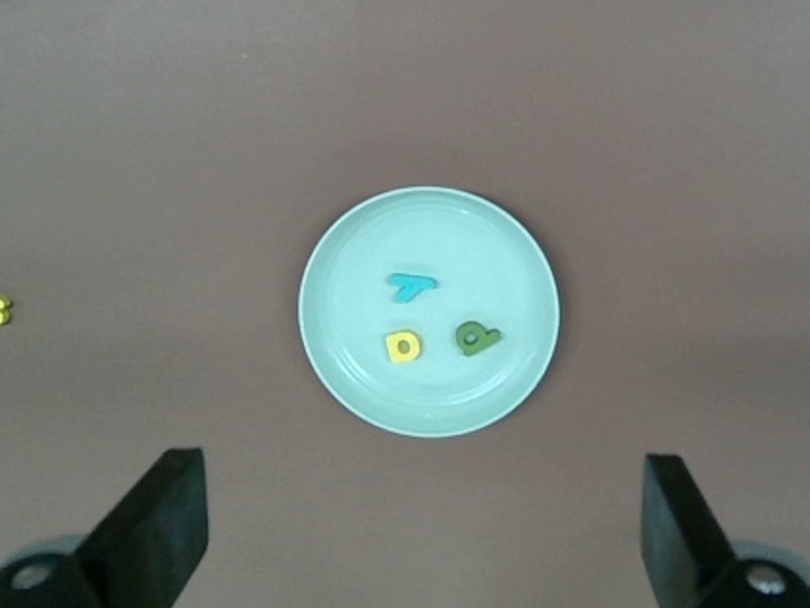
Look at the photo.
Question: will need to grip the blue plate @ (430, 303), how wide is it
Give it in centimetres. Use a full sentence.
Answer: Width-wise, the blue plate @ (430, 303) comes in at 19.9 centimetres.

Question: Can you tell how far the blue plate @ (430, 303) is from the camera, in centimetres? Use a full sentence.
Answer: In this image, the depth of the blue plate @ (430, 303) is roughly 58.6 centimetres.

